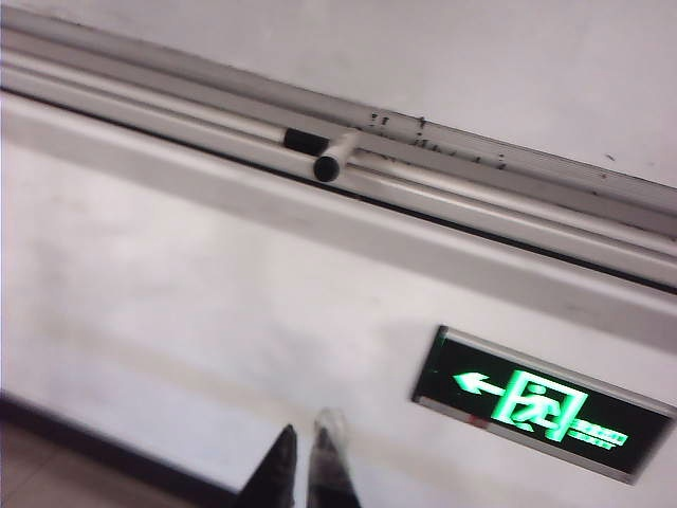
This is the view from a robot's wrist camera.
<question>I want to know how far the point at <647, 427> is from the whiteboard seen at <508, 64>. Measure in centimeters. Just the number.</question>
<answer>67.3</answer>
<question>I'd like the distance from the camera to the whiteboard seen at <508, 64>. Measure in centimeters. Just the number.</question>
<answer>33.5</answer>
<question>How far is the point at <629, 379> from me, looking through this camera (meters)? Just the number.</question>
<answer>0.727</answer>
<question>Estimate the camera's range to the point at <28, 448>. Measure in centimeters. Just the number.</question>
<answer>112.5</answer>
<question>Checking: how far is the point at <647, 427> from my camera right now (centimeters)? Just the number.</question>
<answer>74.4</answer>
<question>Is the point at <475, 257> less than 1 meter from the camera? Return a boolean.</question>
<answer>true</answer>
